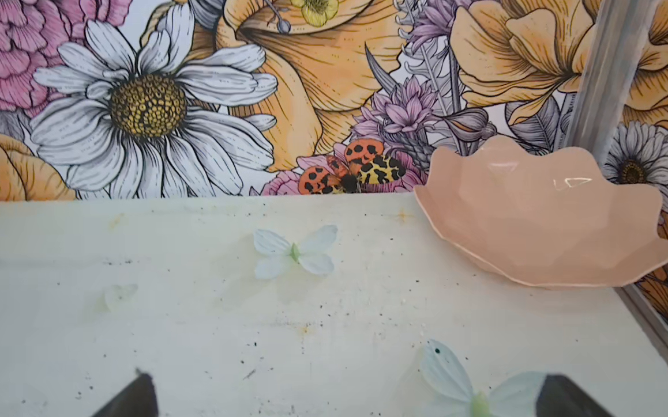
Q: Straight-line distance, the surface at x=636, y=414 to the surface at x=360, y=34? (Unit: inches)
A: Estimated: 16.6 in.
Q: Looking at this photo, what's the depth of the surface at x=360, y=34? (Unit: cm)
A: Somewhere near 44.6 cm.
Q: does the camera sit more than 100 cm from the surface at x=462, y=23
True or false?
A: False
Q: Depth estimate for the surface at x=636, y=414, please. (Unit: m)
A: I'd estimate 0.297 m.
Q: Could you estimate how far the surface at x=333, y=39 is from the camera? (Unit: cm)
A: It's about 45.0 cm away.
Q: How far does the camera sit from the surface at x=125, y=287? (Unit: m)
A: It's roughly 0.437 m from the lens.
